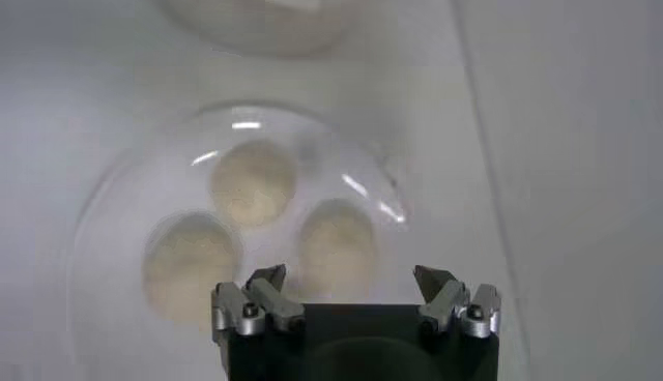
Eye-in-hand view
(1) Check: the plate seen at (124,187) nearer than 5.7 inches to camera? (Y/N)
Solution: N
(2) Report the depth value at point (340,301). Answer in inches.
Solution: 13.7 inches
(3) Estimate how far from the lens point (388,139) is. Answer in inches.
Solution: 15.0 inches
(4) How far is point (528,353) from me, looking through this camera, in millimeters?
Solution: 388 millimeters
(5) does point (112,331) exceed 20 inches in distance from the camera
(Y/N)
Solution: N
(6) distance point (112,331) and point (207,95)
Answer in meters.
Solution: 0.237 meters
